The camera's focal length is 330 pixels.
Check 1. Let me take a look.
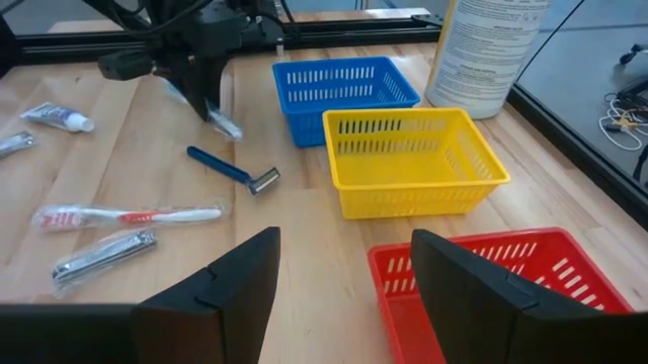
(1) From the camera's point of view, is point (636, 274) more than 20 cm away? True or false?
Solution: true
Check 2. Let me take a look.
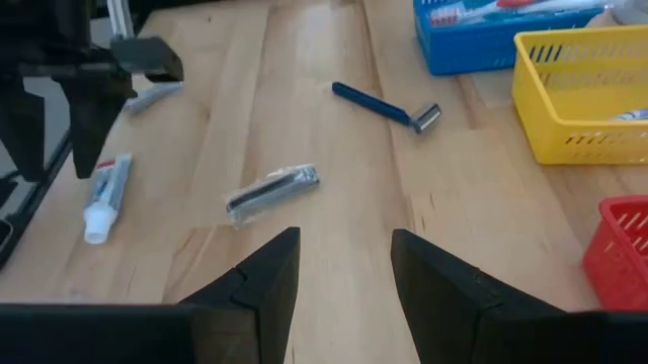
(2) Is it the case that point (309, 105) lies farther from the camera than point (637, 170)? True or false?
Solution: true
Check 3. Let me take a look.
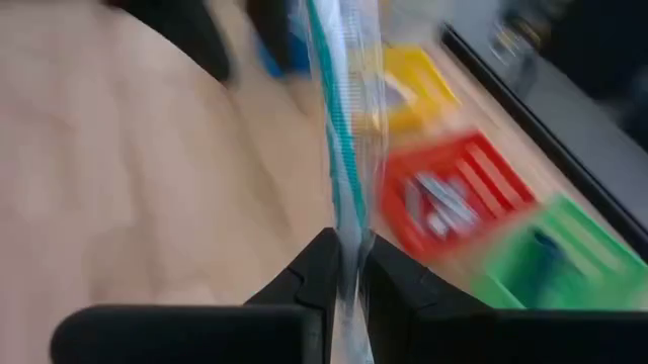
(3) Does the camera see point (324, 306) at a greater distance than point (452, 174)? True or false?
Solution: false
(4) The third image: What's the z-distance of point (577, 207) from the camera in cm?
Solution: 34.9 cm
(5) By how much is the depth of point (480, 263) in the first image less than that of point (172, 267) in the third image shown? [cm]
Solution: 22.4 cm
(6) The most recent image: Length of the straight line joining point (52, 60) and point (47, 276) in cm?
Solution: 28.5 cm
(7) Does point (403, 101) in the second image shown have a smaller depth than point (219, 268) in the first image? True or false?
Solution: false
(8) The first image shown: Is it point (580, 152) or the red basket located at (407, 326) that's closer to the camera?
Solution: the red basket located at (407, 326)
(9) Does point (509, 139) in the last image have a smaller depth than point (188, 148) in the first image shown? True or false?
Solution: false
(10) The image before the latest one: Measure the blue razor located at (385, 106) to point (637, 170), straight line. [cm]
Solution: 20.2 cm
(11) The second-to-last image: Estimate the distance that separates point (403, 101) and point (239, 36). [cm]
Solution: 25.5 cm
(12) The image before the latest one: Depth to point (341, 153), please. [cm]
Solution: 29.7 cm
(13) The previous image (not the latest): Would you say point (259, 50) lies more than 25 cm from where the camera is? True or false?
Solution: true
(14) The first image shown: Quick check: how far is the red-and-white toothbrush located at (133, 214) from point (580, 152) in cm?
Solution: 48.1 cm
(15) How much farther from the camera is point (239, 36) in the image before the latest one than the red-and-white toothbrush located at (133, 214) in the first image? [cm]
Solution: 14.2 cm
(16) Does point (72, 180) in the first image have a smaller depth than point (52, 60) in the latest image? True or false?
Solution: true
